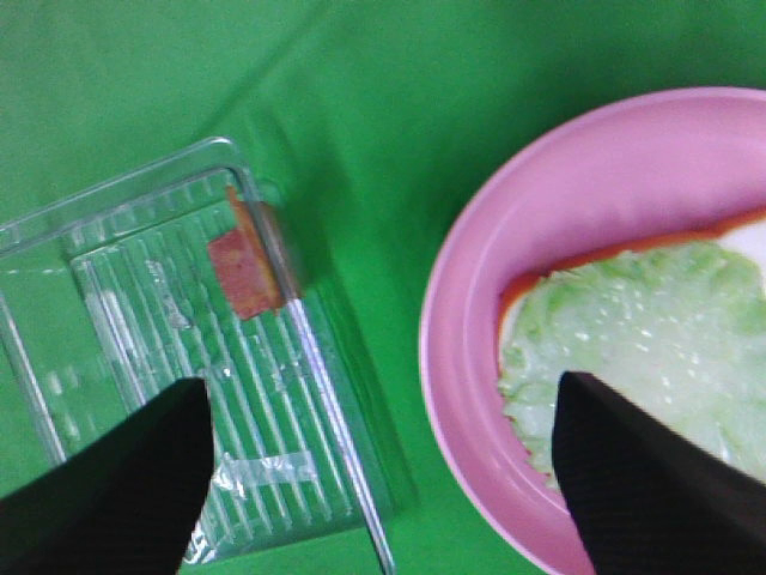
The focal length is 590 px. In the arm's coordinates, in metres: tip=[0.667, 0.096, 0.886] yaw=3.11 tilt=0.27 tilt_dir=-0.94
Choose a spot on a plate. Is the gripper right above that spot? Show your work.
Plate: pixel (672, 161)
Spot straight below the gripper: (425, 294)
Gap right in the picture ≈ 0.094 m
Gap up in the picture ≈ 0.056 m
Picture right, in the arm's axes = (cos(yaw), sin(yaw)) = (cos(3.11), sin(3.11)) = (-1.000, 0.032)
Picture up, in the arm's axes = (-sin(yaw), cos(yaw)) = (-0.032, -1.000)
Move = gap right × picture right + gap up × picture up = 0.094 × (-1.000, 0.032) + 0.056 × (-0.032, -1.000) = (-0.096, -0.053) m
New position = tip + move = (0.667, 0.096) + (-0.096, -0.053) = (0.571, 0.043) m
Length of the move = √((-0.096)² + (-0.053)²) = 0.110 m
Lined up (within 0.02 m)? 0.110 ≥ 0.02, so no
